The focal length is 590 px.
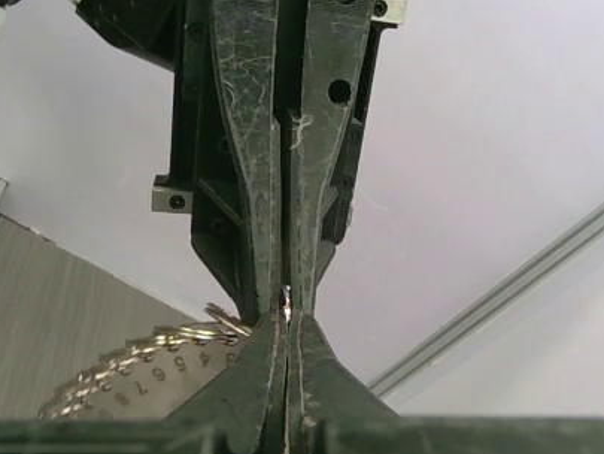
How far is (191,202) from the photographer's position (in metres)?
0.213

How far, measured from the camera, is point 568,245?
934 millimetres

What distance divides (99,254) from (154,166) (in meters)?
0.159

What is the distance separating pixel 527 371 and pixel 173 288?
1.832 feet

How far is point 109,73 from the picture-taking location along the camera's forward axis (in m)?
0.707

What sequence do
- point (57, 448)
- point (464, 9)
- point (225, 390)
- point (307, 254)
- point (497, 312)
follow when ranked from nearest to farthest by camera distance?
point (57, 448) → point (225, 390) → point (307, 254) → point (464, 9) → point (497, 312)

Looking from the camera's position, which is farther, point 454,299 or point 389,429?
point 454,299

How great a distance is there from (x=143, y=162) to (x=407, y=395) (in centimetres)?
62.4

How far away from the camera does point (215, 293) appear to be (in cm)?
90.9

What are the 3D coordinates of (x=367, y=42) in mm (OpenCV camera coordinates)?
(21, -58, 189)

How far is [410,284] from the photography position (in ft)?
3.176

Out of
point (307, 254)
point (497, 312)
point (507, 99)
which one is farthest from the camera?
point (497, 312)

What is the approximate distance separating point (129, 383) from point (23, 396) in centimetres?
48.5

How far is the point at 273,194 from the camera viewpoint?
6.71 inches

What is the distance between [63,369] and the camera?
634 millimetres

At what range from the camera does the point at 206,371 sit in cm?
16.7

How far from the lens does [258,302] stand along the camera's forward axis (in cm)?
15.8

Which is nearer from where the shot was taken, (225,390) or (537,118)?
(225,390)

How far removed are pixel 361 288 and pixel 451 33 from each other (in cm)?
41.6

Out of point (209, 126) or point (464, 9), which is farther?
point (464, 9)

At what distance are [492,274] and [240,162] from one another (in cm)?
87.6

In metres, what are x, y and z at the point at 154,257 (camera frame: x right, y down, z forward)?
(-0.218, 0.046, 0.861)

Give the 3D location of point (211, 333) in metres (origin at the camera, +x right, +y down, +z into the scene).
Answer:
(-0.026, 0.030, 0.165)
